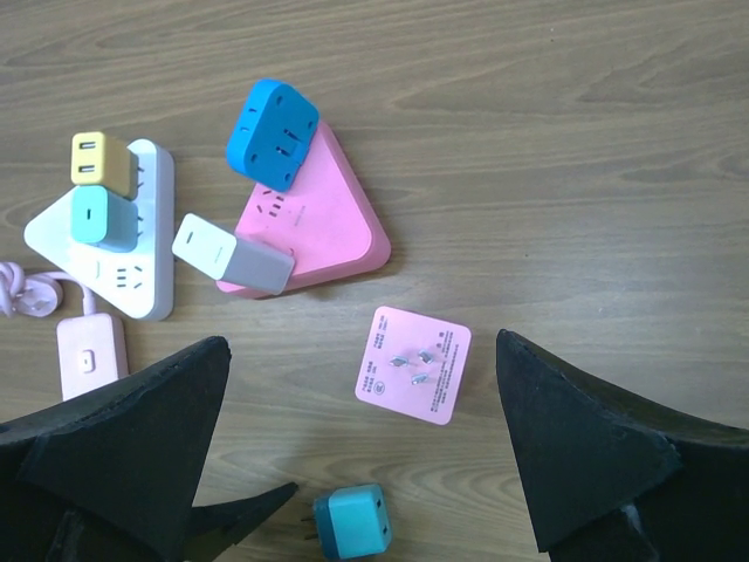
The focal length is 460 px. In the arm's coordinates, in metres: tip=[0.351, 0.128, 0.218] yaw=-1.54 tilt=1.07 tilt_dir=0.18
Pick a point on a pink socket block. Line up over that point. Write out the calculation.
Pink socket block: pixel (433, 344)
Going straight down, the gripper lands at: (429, 353)
Offset right in the picture ≈ 0.002 m
Offset up in the picture ≈ 0.005 m
Picture right, in the arm's axes = (cos(yaw), sin(yaw)) = (cos(-1.54), sin(-1.54)) = (0.031, -1.000)
Picture up, in the arm's axes = (-sin(yaw), cos(yaw)) = (1.000, 0.031)
Move = offset right × picture right + offset up × picture up = 0.002 × (0.031, -1.000) + 0.005 × (1.000, 0.031) = (0.005, -0.002) m
Goal = tip + move = (0.351, 0.128) + (0.005, -0.002) = (0.356, 0.126) m
Length of the move = √(0.005² + (-0.002)²) = 0.005 m
Lined up before the move (within 0.02 m)? 0.005 < 0.02, so yes
